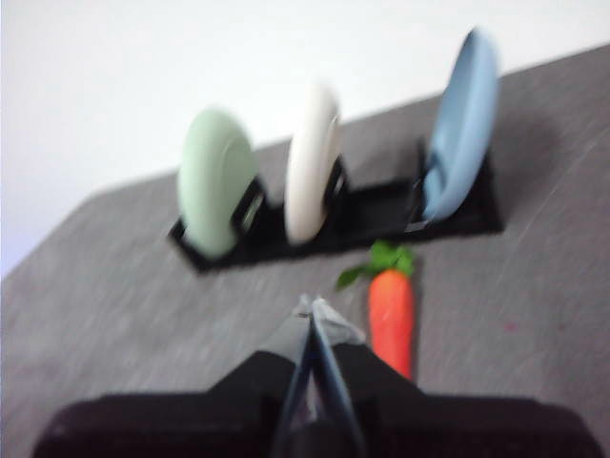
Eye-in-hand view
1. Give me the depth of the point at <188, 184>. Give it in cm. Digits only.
47.0
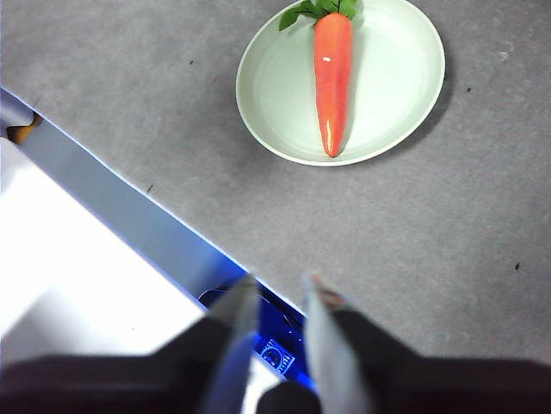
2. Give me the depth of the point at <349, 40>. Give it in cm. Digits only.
37.6
